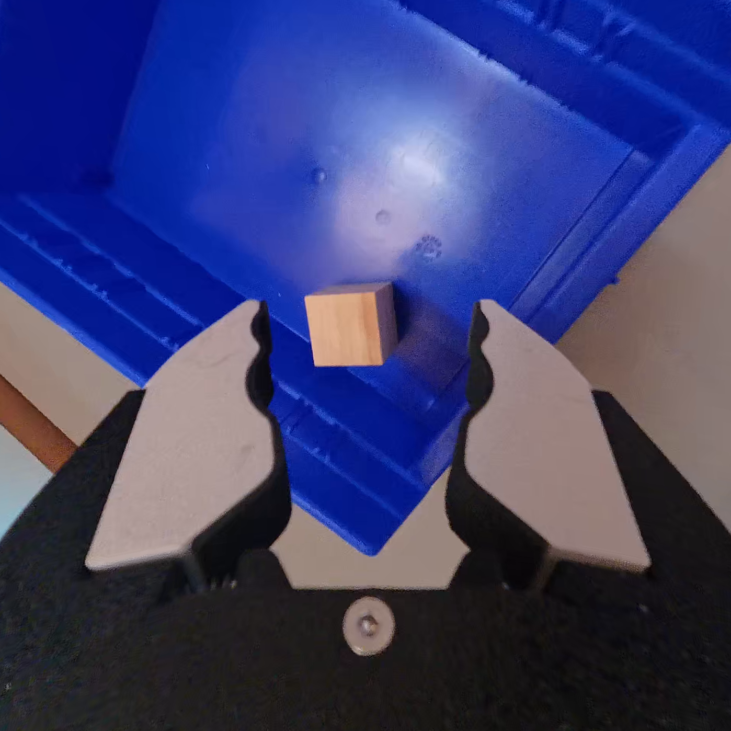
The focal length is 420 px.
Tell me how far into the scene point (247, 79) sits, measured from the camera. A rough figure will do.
23 centimetres
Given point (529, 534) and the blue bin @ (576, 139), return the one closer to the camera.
point (529, 534)
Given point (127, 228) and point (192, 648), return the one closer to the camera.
point (192, 648)
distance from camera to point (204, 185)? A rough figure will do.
26 centimetres
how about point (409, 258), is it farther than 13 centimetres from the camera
yes
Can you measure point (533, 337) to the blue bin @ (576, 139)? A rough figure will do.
15 centimetres
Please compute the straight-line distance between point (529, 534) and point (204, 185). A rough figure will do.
27 centimetres
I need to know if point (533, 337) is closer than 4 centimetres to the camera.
no
